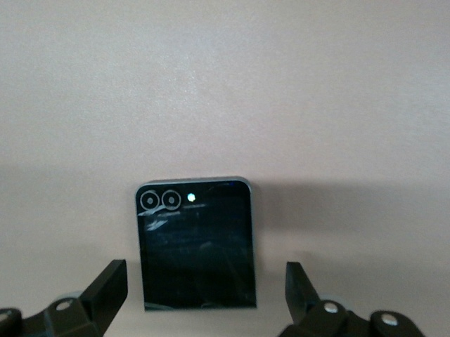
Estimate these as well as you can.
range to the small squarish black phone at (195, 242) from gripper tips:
1.8 centimeters
